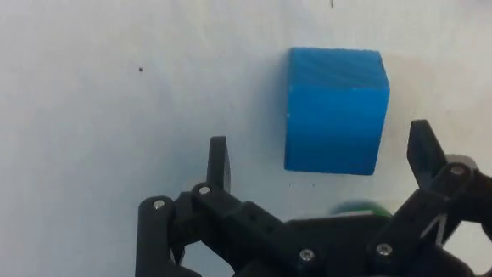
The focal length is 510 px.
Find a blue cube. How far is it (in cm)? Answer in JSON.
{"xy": [338, 87], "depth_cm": 25.0}
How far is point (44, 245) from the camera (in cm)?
39.3
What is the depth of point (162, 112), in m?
0.317
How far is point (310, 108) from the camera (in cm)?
25.5
